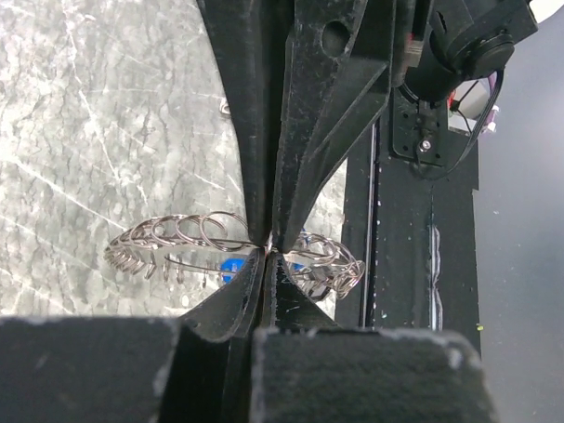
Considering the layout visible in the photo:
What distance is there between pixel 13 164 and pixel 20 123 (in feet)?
0.126

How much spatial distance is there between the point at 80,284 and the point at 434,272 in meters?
0.324

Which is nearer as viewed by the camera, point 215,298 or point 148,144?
point 215,298

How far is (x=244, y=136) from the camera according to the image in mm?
119

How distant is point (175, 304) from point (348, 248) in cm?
16.9

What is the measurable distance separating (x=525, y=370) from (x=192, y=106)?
0.423 meters

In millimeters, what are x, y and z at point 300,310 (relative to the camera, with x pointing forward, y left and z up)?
(87, -4, -24)

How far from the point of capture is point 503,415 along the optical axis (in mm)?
339

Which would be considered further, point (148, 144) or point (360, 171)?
point (360, 171)

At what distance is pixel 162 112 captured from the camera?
0.347 metres

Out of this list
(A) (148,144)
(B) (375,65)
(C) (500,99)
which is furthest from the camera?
(C) (500,99)

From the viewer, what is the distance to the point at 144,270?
303 millimetres

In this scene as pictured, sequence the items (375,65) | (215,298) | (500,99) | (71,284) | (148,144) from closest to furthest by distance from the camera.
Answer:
(215,298), (375,65), (71,284), (148,144), (500,99)

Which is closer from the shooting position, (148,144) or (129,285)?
(129,285)

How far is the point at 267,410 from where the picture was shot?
0.029 metres

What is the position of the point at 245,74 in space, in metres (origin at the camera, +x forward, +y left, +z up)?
(0.108, 0.011, 0.040)

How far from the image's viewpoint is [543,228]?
41.5 centimetres

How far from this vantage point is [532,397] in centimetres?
35.2

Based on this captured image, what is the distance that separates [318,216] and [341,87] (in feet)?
0.766

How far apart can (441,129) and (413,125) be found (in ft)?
0.121

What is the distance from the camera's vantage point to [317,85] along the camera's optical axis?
102 mm

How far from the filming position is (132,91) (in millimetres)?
346

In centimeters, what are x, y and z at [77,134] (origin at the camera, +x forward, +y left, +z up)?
(32.2, 18.1, 6.8)
